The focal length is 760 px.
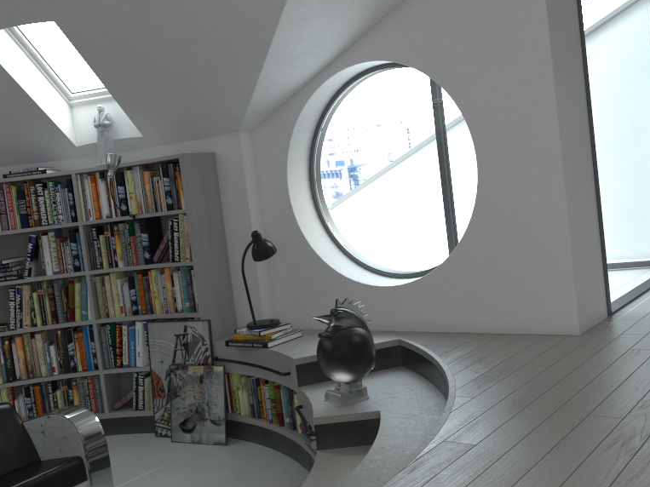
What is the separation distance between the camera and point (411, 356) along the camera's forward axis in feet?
15.0

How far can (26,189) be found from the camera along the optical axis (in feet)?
18.7

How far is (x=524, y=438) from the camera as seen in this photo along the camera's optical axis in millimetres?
2762

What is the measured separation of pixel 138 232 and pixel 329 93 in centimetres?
176

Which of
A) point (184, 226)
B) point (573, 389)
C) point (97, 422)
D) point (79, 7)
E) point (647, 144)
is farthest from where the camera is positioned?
point (647, 144)

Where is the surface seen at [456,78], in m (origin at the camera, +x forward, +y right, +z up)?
(4.51, 0.78, 0.98)

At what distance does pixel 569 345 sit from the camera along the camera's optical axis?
4.06 meters

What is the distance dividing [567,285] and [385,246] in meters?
21.1

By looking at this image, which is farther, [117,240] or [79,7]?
[117,240]

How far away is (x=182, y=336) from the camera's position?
5.46 m

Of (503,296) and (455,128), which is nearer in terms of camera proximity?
(503,296)

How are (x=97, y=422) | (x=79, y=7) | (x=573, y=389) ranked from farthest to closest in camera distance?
(x=79, y=7), (x=97, y=422), (x=573, y=389)

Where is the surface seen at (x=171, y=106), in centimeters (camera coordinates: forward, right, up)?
(531, -109, 97)

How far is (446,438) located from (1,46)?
4000 millimetres

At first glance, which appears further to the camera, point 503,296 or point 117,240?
point 117,240

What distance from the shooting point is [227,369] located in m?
5.31

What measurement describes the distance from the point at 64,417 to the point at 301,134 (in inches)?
99.2

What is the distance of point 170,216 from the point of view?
5.82m

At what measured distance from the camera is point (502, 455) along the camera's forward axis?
2608 mm

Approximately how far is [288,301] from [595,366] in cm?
248

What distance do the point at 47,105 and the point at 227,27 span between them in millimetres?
1912

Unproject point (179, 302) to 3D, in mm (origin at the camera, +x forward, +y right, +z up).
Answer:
(5568, -1079, -438)

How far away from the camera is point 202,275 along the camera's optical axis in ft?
17.8
